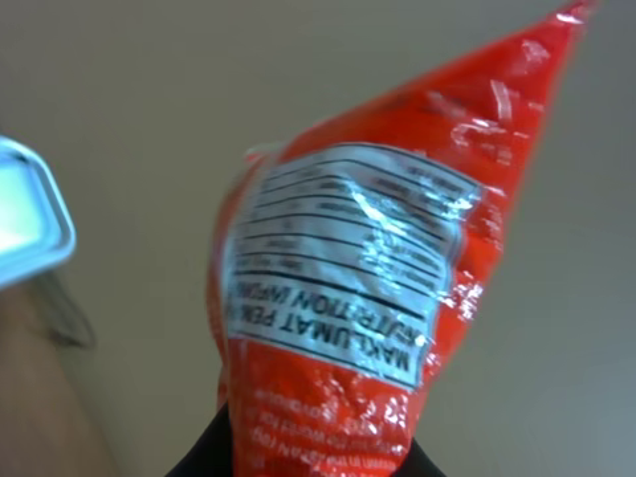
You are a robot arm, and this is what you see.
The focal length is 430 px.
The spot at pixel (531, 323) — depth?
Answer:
~0.360 metres
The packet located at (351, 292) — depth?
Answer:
~0.064 metres
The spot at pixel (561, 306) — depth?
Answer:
~0.354 metres
